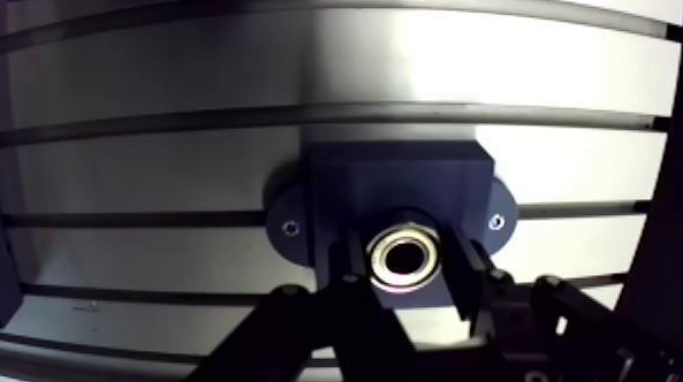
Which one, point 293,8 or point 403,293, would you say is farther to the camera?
point 403,293

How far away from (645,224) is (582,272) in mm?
85

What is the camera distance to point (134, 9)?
0.169 meters

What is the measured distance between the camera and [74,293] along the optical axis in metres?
0.231

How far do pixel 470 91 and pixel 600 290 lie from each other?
0.157m

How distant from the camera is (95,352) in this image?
25.1cm

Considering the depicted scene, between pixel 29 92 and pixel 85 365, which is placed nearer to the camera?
pixel 29 92

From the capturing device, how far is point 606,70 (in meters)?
0.179

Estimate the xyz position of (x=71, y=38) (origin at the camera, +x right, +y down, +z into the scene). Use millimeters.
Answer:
(-123, -71, 167)

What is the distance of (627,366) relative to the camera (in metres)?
0.092

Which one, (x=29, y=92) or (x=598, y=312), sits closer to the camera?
(x=598, y=312)

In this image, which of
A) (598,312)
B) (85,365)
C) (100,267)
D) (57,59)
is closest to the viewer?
(598,312)

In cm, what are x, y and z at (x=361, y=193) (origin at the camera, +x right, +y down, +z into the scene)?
(0.8, 0.1, 17.8)

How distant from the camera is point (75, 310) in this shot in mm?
232

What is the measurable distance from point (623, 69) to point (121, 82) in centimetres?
23.7

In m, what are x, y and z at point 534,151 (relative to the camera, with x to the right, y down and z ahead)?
(0.093, -0.019, 0.197)

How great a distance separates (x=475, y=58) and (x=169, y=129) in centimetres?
13.9

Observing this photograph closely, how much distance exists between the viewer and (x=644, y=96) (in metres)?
0.184

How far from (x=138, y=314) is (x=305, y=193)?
13.3 centimetres

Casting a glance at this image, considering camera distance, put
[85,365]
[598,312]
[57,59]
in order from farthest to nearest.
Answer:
[85,365], [57,59], [598,312]

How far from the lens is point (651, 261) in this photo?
0.272m

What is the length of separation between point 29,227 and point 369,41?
21.0cm

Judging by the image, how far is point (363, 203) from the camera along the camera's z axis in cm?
18.0
